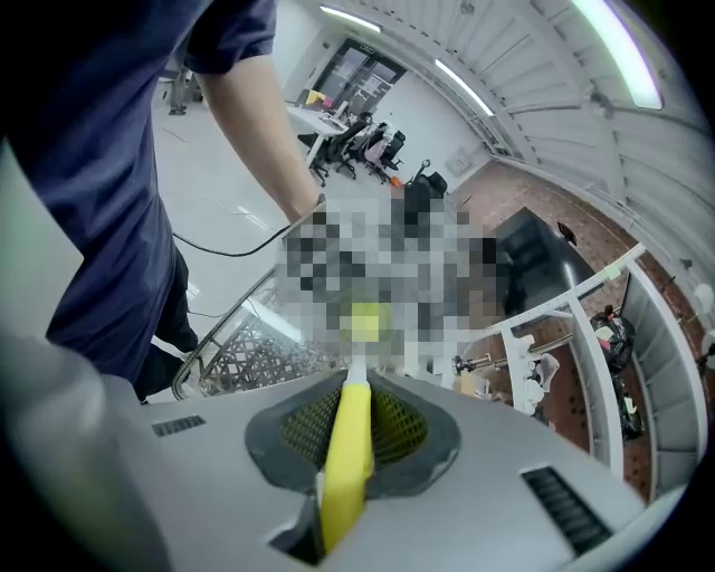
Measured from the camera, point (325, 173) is 227.9 cm away.
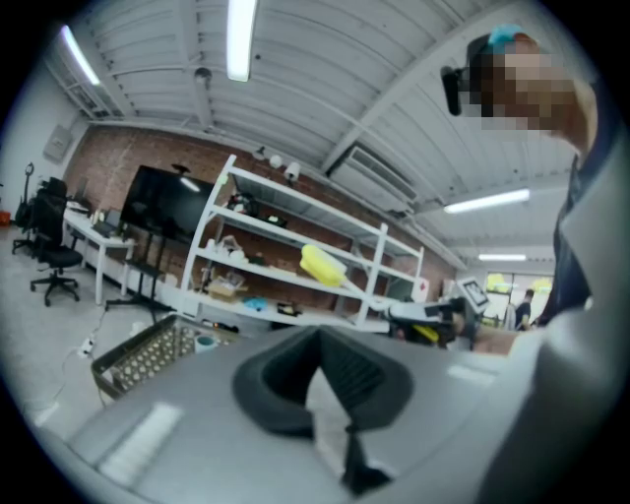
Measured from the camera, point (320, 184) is 215.8 cm away.
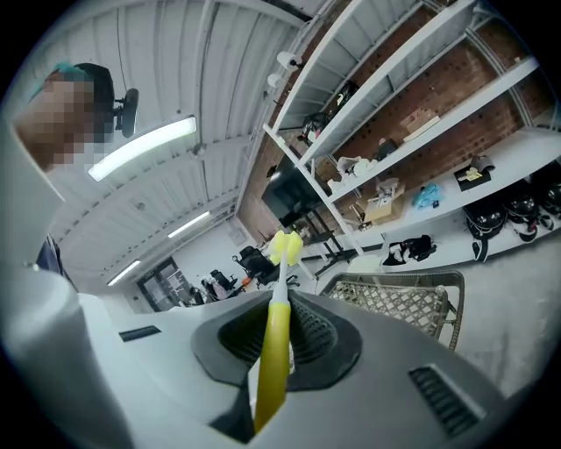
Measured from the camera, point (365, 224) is 103.2 cm away.
